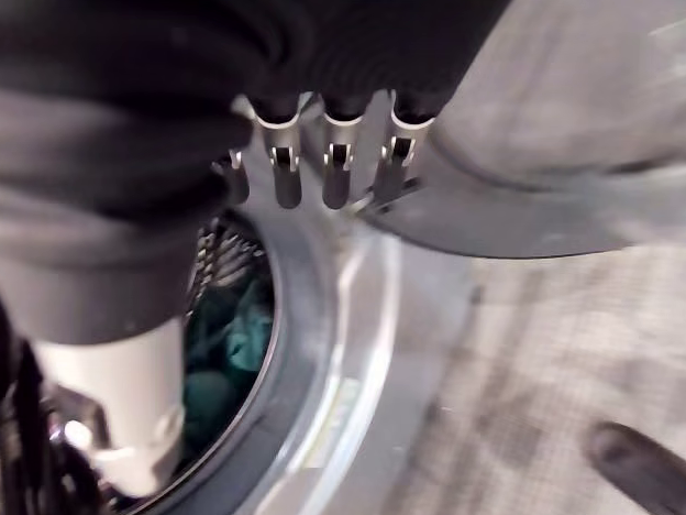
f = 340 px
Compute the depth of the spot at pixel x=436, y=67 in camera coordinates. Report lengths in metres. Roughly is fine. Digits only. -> 0.08
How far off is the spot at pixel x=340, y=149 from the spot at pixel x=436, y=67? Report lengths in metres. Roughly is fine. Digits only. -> 0.07
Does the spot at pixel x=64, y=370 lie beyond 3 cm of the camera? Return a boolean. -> True
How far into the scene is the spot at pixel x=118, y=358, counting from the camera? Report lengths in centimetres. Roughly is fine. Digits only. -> 7
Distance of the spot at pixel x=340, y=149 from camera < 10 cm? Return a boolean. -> False
